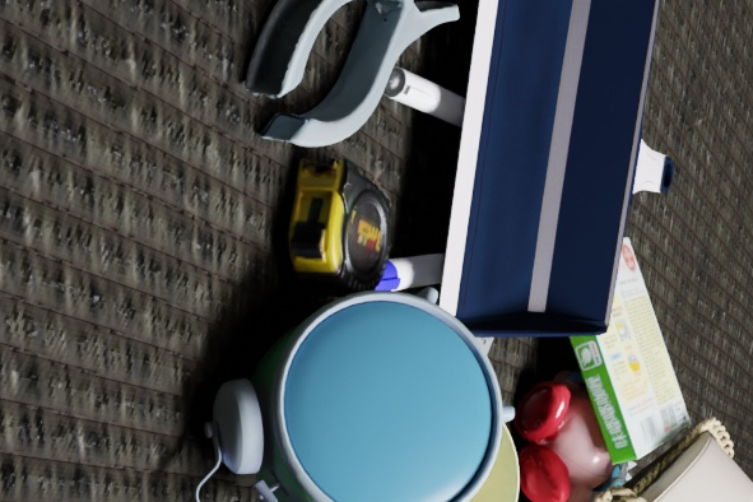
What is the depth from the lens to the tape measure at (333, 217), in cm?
60.6
